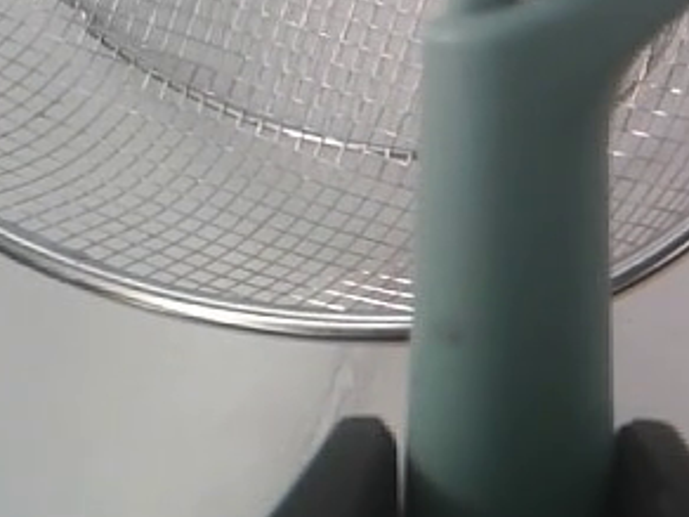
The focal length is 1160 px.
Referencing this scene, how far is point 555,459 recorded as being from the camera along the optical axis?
10.6 cm

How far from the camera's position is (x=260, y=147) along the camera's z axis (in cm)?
32.8

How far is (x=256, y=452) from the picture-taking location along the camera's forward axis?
12.95 inches

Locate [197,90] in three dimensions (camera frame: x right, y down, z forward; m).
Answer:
(-0.041, -0.048, 0.338)

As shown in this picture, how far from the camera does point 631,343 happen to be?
0.282 m

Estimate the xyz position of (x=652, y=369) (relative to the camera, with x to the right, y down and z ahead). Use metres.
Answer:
(0.075, 0.027, 0.279)

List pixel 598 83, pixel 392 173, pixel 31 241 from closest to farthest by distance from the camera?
pixel 598 83, pixel 31 241, pixel 392 173

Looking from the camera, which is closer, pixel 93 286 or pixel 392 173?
pixel 93 286

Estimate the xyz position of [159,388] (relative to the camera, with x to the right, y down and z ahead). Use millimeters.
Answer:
(-52, 37, 344)

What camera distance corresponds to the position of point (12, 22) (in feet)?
1.196

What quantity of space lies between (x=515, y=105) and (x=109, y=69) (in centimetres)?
26.2

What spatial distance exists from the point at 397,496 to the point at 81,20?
0.274m

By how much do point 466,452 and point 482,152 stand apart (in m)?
0.028

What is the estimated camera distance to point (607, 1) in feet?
0.344

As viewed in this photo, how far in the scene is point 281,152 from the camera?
0.325 m

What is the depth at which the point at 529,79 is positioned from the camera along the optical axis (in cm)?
10.5

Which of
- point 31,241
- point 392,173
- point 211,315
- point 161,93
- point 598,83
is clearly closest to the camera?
point 598,83

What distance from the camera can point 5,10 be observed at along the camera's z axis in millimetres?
366

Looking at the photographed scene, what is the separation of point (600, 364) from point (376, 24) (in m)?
0.218

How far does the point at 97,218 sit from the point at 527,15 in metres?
0.216

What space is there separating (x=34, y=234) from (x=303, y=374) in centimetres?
8.1

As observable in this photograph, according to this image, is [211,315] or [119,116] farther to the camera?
[119,116]

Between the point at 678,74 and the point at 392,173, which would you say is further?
the point at 392,173
